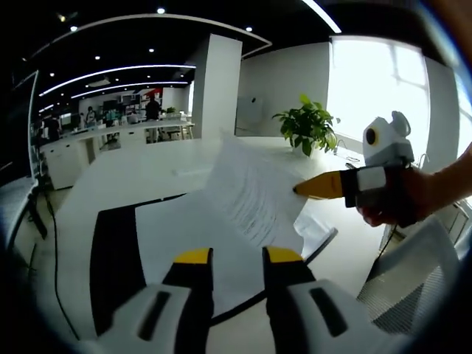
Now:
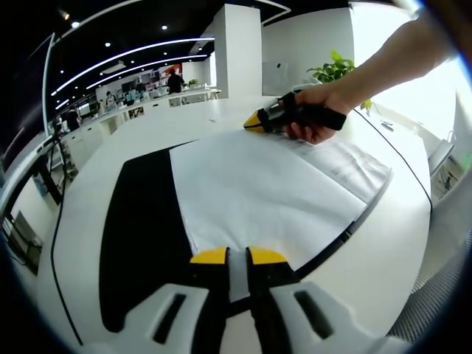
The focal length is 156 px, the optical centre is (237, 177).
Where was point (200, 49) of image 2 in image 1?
[181, 75]
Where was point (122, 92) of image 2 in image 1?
[103, 109]
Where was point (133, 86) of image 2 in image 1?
[114, 105]
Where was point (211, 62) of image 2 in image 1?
[190, 90]
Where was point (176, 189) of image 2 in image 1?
[140, 250]
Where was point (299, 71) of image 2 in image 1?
[273, 108]
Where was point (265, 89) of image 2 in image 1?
[239, 123]
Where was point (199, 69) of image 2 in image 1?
[178, 96]
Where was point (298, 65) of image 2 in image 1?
[272, 101]
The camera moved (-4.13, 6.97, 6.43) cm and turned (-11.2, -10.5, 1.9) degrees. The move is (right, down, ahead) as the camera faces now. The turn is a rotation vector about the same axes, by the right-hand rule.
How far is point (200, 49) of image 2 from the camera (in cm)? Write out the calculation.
Same point in image 1: (181, 75)
Lens distortion: too large to triangulate
Estimated depth: about 466.2 cm
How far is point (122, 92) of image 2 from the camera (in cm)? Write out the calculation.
Same point in image 1: (103, 109)
Lens distortion: too large to triangulate
Estimated depth: about 365.2 cm
